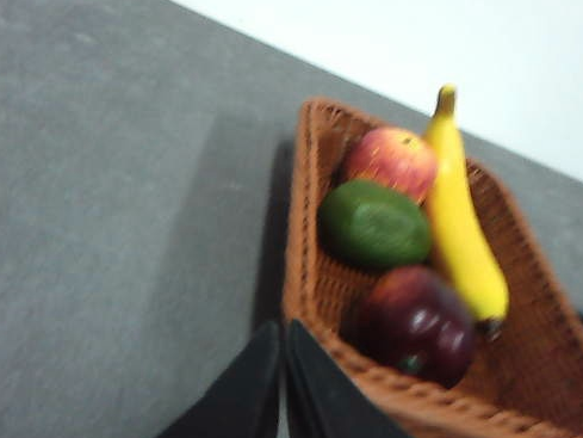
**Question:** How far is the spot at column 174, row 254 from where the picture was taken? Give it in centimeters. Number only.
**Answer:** 32.8

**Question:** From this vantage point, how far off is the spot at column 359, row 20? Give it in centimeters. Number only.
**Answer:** 69.3

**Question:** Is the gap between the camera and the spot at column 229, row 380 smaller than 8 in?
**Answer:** Yes.

